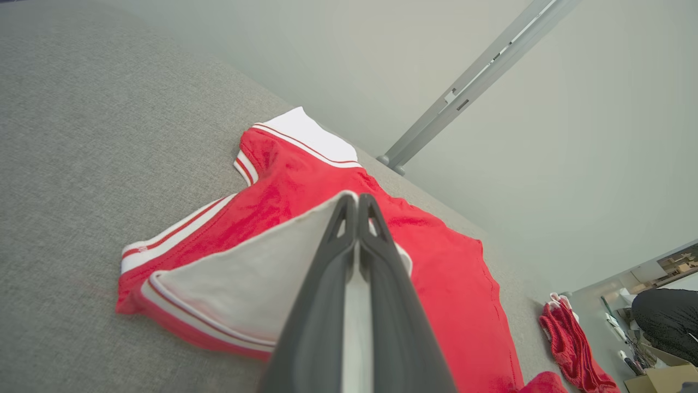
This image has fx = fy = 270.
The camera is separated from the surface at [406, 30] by 58.5 centimetres.
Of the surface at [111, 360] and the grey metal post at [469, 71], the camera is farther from the grey metal post at [469, 71].
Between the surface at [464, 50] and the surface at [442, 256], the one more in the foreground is the surface at [442, 256].
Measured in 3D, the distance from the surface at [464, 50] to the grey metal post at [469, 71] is 5.3 centimetres.
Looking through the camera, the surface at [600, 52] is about 57.9 centimetres away.
